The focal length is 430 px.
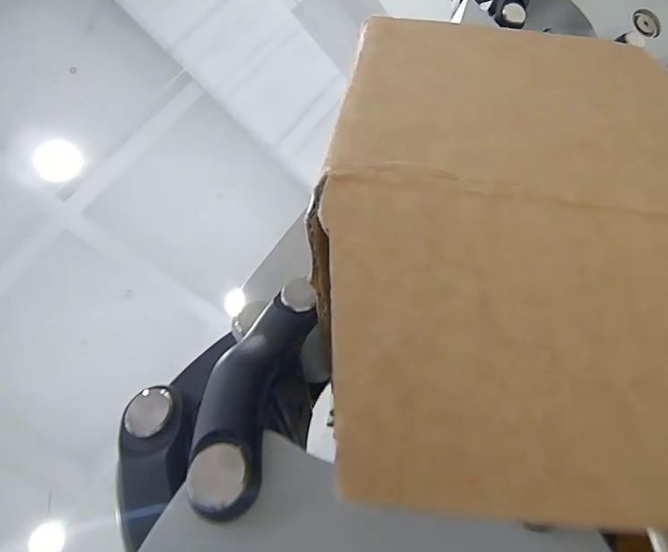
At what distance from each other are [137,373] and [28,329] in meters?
1.524

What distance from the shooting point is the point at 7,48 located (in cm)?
503.4

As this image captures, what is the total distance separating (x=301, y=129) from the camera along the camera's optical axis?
18.591ft

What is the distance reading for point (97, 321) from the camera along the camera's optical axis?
21.412ft

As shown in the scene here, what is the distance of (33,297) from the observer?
6176 mm

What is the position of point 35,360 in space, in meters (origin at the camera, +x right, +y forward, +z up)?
(-4.061, 6.471, -1.112)

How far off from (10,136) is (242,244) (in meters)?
3.150

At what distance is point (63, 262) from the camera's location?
6.117 metres

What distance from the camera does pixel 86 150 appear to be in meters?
5.708

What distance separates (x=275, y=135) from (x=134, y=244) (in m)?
2.472

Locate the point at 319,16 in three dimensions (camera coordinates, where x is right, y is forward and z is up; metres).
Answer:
(-0.317, 5.856, 3.802)

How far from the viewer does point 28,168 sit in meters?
5.599

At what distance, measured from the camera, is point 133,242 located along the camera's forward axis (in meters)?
6.264

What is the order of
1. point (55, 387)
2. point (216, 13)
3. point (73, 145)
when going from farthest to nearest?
point (55, 387) → point (73, 145) → point (216, 13)

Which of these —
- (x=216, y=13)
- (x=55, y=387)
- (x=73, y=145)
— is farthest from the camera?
(x=55, y=387)

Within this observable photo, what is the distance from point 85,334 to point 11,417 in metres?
1.489

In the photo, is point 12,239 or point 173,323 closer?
point 12,239

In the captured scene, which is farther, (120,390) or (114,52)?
(120,390)

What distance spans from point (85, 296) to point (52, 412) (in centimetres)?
176.5

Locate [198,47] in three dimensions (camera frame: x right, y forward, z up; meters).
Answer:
(-1.697, 4.938, 2.704)

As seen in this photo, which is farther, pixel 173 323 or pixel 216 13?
pixel 173 323

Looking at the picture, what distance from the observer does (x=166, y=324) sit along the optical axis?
681.0 centimetres

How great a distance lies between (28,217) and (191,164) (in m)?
2.059
